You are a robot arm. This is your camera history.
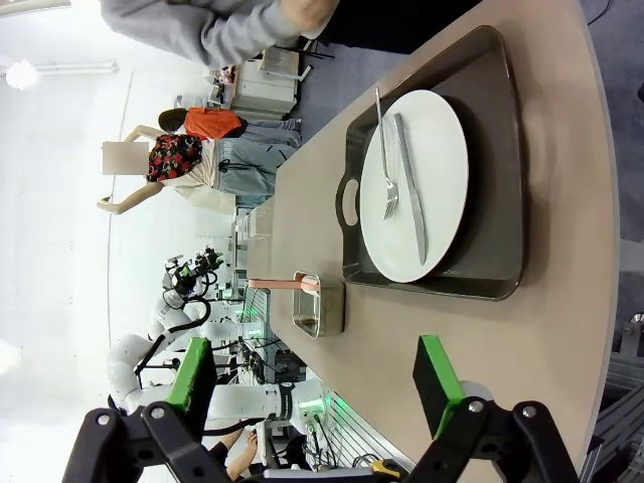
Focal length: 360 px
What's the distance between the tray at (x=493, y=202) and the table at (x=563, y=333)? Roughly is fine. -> The Euclidean distance from the tray at (x=493, y=202) to the table at (x=563, y=333) measures 15 centimeters.
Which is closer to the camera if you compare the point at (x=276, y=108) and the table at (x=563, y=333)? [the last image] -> When the point at (x=276, y=108) and the table at (x=563, y=333) are compared by distance to the camera, the closer is the table at (x=563, y=333).
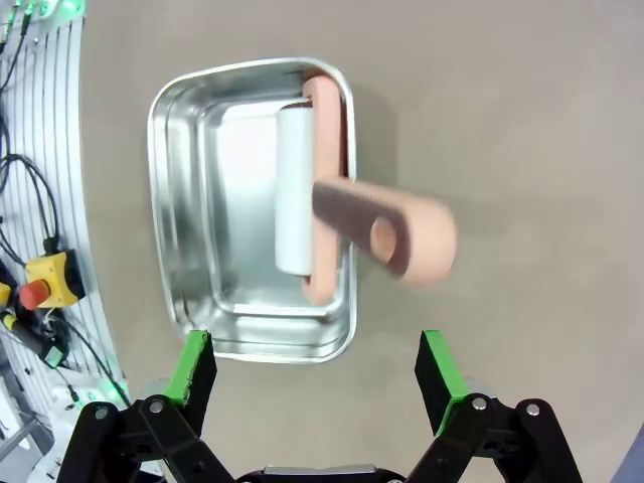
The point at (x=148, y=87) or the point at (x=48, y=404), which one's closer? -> Comparing the point at (x=48, y=404) with the point at (x=148, y=87), the nearer to the camera is the point at (x=148, y=87).
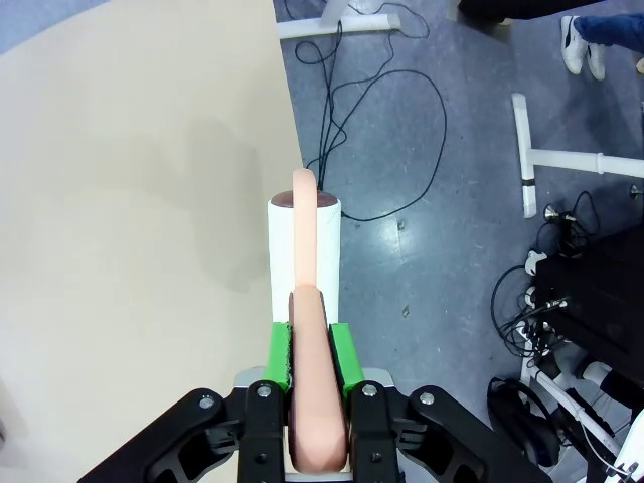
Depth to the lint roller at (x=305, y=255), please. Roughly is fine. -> Seen from the camera, the lint roller at (x=305, y=255) lies at a depth of 18 centimeters.
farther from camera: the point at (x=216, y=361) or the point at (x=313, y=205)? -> From the camera's viewpoint, the farther of the point at (x=216, y=361) and the point at (x=313, y=205) is the point at (x=216, y=361).
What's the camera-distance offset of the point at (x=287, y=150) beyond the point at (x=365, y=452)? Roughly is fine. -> The distance from the camera to the point at (x=287, y=150) exceeds that to the point at (x=365, y=452) by 22 centimeters.
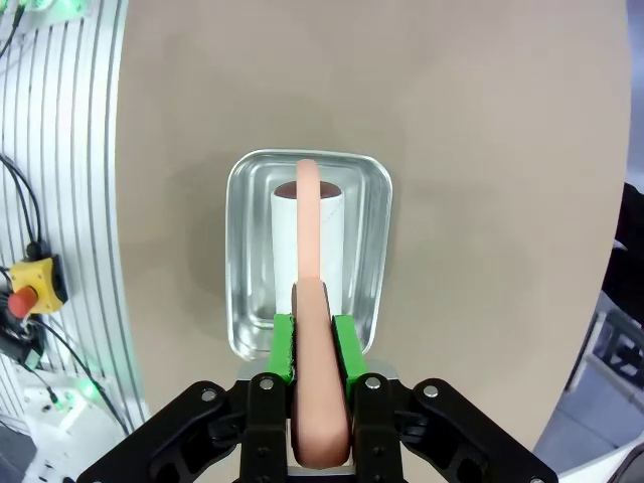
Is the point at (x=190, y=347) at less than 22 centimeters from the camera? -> no
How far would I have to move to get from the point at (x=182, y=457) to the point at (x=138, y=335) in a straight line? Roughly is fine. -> Going straight from the point at (x=182, y=457) to the point at (x=138, y=335) covers 32 centimeters.
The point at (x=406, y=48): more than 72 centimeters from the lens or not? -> no
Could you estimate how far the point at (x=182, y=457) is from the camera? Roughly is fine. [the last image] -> The depth of the point at (x=182, y=457) is 8 centimeters.
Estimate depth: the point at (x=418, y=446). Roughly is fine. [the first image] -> The distance from the camera to the point at (x=418, y=446) is 44 centimeters.
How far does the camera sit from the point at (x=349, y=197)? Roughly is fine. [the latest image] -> The point at (x=349, y=197) lies at roughly 32 centimeters from the camera.
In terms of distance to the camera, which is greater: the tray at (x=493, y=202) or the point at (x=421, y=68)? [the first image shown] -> Depth comparison of the tray at (x=493, y=202) and the point at (x=421, y=68): the farther is the point at (x=421, y=68).
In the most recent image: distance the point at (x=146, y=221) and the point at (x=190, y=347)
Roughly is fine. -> The Euclidean distance from the point at (x=146, y=221) to the point at (x=190, y=347) measures 14 centimeters.
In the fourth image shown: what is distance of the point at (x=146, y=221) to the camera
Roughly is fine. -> The distance between the lens and the point at (x=146, y=221) is 32 centimeters.
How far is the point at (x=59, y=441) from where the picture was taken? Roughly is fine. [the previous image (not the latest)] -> Seen from the camera, the point at (x=59, y=441) lies at a depth of 34 centimeters.
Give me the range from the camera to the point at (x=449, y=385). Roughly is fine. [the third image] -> The point at (x=449, y=385) is at a depth of 149 centimeters.
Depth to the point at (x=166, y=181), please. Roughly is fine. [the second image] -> Seen from the camera, the point at (x=166, y=181) lies at a depth of 22 centimeters.
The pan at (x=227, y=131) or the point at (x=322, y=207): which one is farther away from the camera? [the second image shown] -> Of the pan at (x=227, y=131) and the point at (x=322, y=207), the one with the larger depth is the pan at (x=227, y=131).
